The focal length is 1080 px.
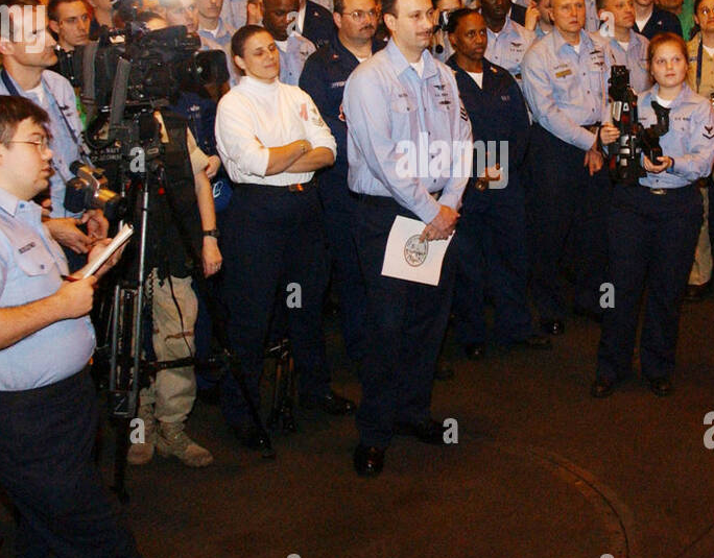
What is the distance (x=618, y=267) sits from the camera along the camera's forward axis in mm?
5343

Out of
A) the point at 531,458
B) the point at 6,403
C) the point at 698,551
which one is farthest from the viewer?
the point at 531,458

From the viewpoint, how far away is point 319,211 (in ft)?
16.6

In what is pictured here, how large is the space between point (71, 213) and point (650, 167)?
106 inches

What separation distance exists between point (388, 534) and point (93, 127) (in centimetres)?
197

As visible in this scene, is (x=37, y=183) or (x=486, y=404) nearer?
(x=37, y=183)

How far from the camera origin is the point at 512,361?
19.5ft

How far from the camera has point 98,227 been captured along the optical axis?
382 cm

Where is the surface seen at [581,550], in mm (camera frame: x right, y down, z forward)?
(839, 1008, 4042)

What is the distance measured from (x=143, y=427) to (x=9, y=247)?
216cm

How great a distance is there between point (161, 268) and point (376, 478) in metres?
1.27

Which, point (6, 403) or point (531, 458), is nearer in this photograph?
point (6, 403)

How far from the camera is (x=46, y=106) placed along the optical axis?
179 inches

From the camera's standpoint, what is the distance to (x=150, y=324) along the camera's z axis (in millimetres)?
4618

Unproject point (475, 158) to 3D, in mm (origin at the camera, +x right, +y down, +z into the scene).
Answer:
(650, -663, 5877)

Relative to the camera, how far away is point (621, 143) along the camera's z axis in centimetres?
518

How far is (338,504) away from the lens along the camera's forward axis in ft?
14.7

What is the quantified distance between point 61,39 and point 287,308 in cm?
169

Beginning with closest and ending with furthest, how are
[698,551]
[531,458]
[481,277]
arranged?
[698,551]
[531,458]
[481,277]

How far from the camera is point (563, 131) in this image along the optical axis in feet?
19.8

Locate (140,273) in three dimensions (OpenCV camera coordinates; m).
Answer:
(-0.79, -0.02, 4.08)

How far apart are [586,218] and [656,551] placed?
289cm

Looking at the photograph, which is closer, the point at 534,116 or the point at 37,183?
the point at 37,183
